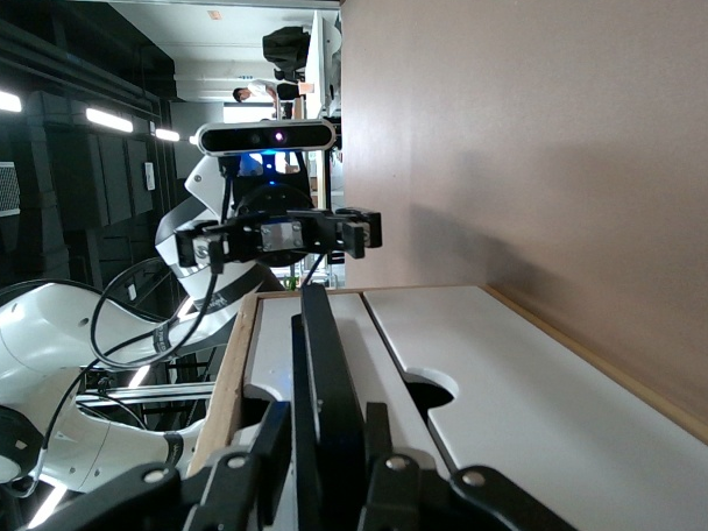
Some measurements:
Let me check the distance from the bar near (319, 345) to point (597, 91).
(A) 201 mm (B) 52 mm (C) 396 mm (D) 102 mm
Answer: A
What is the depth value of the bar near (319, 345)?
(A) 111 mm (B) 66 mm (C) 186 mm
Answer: C
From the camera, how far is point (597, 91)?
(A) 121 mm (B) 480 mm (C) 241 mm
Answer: C
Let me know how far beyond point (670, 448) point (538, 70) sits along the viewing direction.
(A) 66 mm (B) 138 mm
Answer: B
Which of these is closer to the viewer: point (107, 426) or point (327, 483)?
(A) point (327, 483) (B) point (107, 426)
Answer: A
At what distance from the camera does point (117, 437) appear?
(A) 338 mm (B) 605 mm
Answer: B
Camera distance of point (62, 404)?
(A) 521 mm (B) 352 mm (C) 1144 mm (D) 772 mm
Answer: A
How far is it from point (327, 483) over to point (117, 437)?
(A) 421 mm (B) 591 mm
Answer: B
